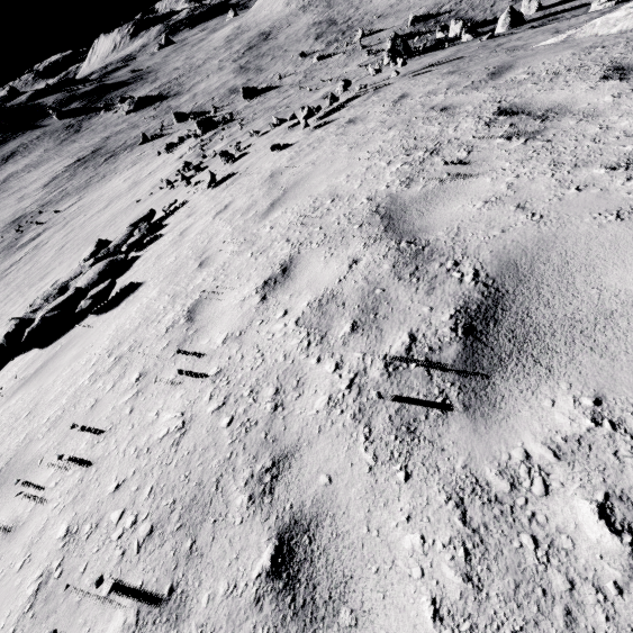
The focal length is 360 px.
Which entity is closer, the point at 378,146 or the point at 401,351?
the point at 401,351

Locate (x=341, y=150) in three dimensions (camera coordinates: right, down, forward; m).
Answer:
(0.41, -2.66, 5.80)

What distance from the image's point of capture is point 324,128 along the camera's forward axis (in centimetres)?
829

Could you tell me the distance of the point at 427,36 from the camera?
3542cm

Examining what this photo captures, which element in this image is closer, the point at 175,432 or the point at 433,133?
the point at 175,432

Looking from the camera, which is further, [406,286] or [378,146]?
[378,146]

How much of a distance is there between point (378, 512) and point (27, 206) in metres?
53.0

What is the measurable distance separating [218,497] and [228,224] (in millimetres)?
4767

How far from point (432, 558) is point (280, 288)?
232 cm

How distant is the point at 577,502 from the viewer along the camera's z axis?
1137mm

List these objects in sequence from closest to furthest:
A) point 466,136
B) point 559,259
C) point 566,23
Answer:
point 559,259 → point 466,136 → point 566,23

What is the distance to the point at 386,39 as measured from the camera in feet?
135

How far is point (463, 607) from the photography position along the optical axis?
3.53 ft

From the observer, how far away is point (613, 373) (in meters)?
1.38

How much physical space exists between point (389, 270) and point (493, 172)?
4.58 ft

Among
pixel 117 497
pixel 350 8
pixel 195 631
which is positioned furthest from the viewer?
pixel 350 8

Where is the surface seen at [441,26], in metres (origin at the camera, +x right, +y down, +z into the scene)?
(11.37, -26.26, 32.69)

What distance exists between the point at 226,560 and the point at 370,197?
333 cm

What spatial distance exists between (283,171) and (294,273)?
4095 mm

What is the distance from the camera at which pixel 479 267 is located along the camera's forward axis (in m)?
2.20

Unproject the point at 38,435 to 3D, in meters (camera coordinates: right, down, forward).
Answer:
(-2.59, 1.12, 3.43)

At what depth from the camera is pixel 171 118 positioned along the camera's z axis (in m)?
52.5

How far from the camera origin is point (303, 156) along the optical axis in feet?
22.3
